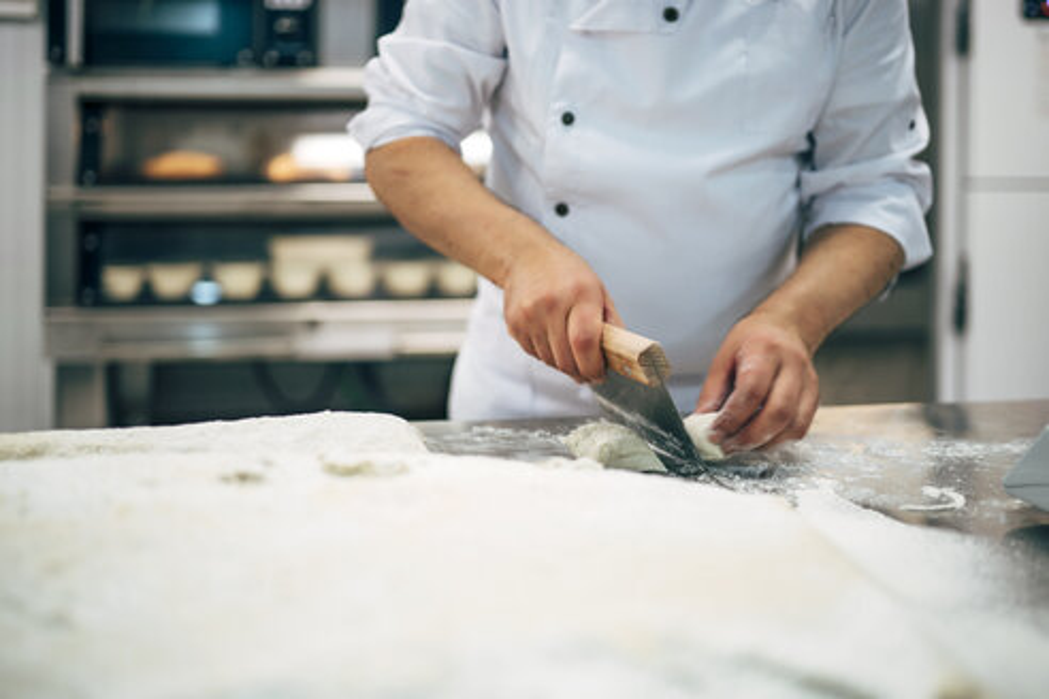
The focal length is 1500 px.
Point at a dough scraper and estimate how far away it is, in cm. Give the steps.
Position in the image: (644, 399)
Edges: (606, 324), (687, 474)
Span in the image = √((687 − 606)² + (474 − 324)²) = 170 px
Real span ≈ 13.6 cm
Distance = focal length × real span ÷ span in the image = 1500 × 13.6 ÷ 170 = 120.0 cm
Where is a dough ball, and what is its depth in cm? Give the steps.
Position in the image: (612, 446)
Edges: (568, 435), (662, 463)
Span in the image = √((662 − 568)² + (463 − 435)²) = 98 px
Real span ≈ 7.7 cm
Distance = focal length × real span ÷ span in the image = 1500 × 7.7 ÷ 98 = 117.9 cm
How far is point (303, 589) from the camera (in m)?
0.92
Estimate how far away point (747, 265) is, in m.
1.44
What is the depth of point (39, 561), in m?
0.95
